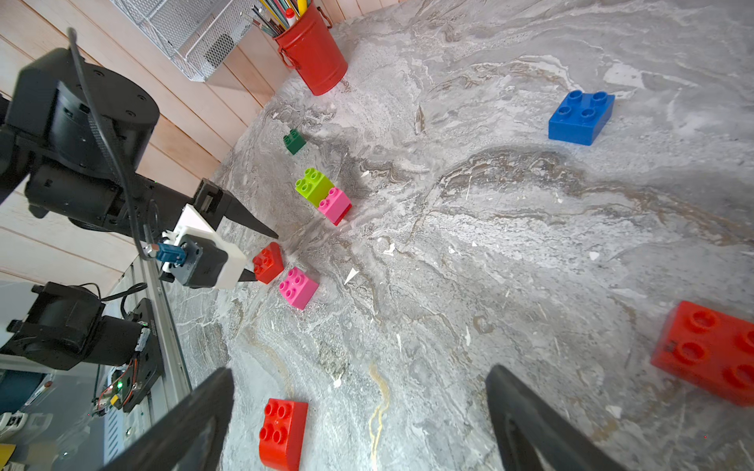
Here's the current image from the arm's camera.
Compared with the fingertips, the lime green brick at (315, 185) sits off to the side by 5.5 centimeters to the left.
Compared with the fingertips, the blue brick at (582, 115) sits off to the side by 17.3 centimeters to the right.
Compared with the fingertips, the pink brick at (299, 287) sits off to the side by 7.1 centimeters to the left.
To line the gripper up with the blue brick at (582, 115) in its own frame, it must move 7.2 centimeters up.
The gripper's remaining advance to be level with the pink brick at (299, 287) is 17.1 centimeters.
